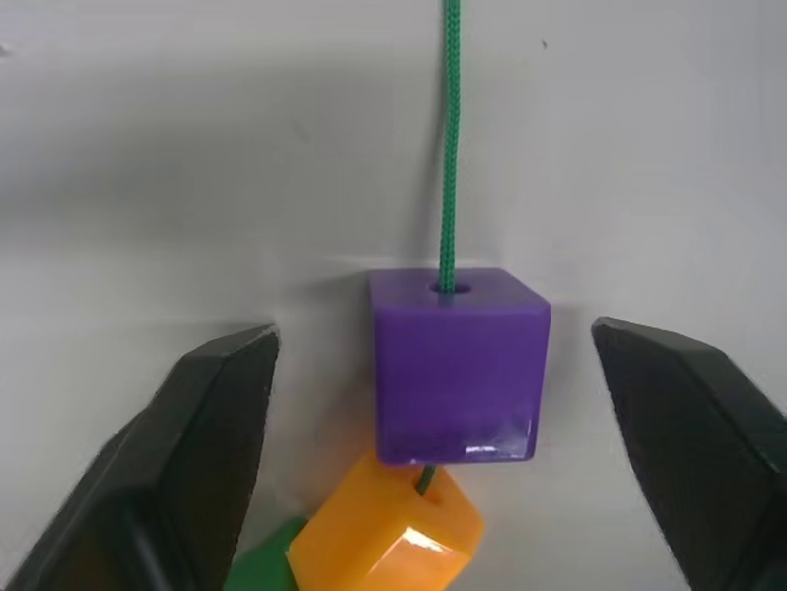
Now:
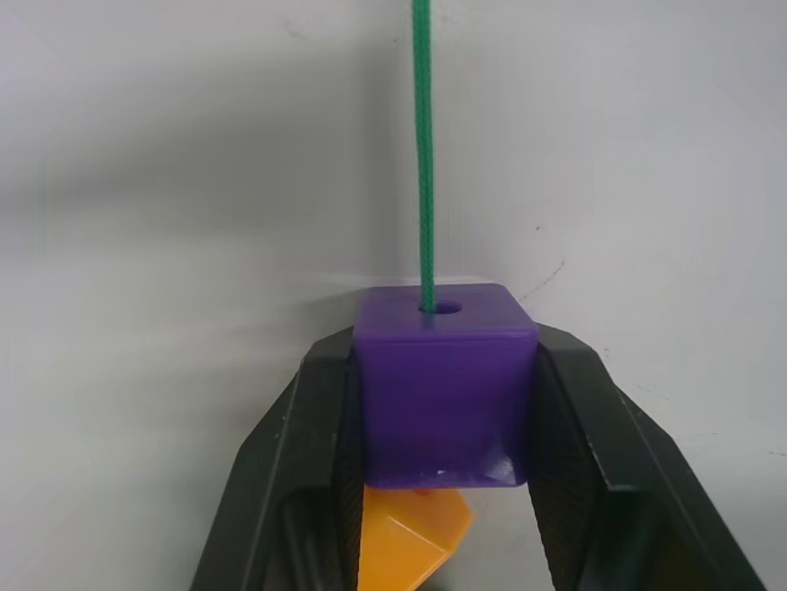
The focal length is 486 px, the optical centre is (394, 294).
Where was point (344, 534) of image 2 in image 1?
on the gripper
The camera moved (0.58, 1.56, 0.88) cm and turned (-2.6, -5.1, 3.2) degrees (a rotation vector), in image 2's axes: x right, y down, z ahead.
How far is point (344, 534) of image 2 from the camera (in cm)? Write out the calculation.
Match in image 1: it moves with the camera, so can't triangulate
Estimated depth ~ 6.3 cm
